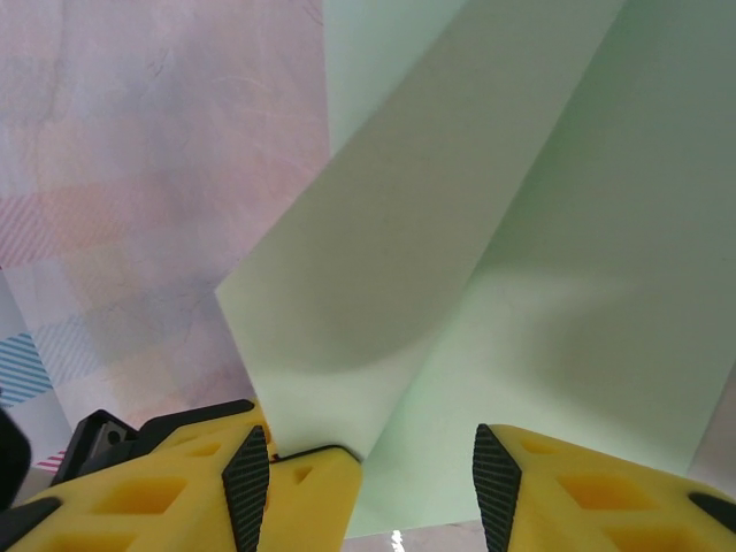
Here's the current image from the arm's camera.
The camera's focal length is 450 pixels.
left/right + up/down from the gripper axis to the paper located at column 376, row 242 0.1 in to the right / 1.3 in up
How much further along its pointing direction must the tool tip go to reach the level of the paper located at column 376, row 242? 1.1 in
